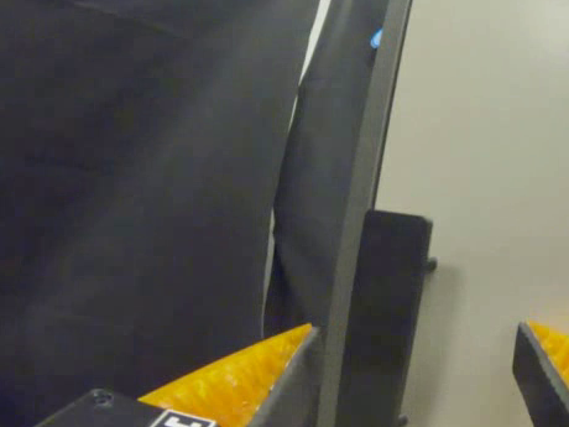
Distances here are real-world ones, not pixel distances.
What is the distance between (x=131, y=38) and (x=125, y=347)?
79.7cm

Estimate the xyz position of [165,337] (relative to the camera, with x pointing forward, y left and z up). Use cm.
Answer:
(85.9, 29.5, -31.9)

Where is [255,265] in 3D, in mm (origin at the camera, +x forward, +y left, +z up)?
(990, 77, -146)

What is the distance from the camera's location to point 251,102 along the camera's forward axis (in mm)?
976

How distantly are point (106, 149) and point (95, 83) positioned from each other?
0.202 m

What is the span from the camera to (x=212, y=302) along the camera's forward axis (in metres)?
0.926

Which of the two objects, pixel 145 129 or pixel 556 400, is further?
pixel 145 129

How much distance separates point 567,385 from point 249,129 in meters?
0.957

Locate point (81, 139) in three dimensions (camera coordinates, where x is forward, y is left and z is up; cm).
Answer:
(81.6, 48.3, 16.9)

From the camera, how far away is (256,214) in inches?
39.03

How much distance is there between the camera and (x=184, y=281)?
0.891 metres

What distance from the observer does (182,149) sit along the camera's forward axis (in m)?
0.892

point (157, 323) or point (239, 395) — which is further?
point (157, 323)

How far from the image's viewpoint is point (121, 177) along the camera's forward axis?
0.824 meters

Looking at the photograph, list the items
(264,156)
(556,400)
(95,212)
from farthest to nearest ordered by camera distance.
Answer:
1. (264,156)
2. (95,212)
3. (556,400)

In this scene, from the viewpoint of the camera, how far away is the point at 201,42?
913 millimetres

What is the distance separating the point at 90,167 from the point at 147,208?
6.52 inches

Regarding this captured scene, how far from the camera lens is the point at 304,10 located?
105.1 centimetres

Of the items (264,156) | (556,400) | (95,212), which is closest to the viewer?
(556,400)

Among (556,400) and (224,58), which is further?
(224,58)

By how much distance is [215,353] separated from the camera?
3.041ft

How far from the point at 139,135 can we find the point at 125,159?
6.6 centimetres

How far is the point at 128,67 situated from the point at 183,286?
57.6cm
